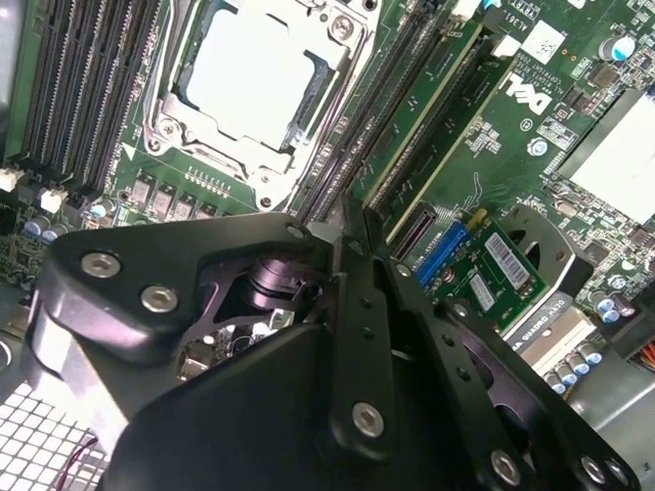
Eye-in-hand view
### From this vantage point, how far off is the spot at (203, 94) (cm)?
roughly 16.5 cm

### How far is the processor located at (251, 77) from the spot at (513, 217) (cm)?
roughly 12.0 cm

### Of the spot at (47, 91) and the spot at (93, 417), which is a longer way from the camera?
the spot at (47, 91)

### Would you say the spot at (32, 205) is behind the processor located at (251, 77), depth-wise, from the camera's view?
yep

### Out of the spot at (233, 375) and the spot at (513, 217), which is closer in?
the spot at (233, 375)

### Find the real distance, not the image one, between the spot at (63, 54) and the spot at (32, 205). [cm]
roughly 7.9 cm

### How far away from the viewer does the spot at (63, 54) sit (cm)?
roughly 16.5 cm

